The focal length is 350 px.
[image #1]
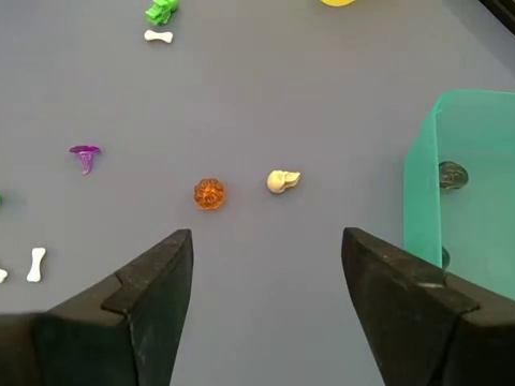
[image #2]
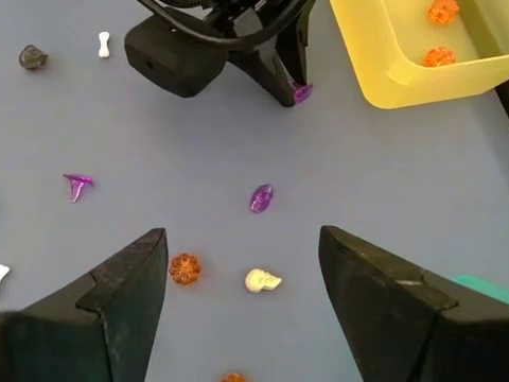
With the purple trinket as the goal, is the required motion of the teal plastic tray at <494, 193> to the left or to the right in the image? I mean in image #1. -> left
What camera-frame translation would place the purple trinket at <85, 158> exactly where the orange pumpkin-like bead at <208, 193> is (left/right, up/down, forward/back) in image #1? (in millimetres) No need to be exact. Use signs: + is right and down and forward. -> [102, 29, -26]
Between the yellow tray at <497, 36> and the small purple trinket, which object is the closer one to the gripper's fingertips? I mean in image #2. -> small purple trinket
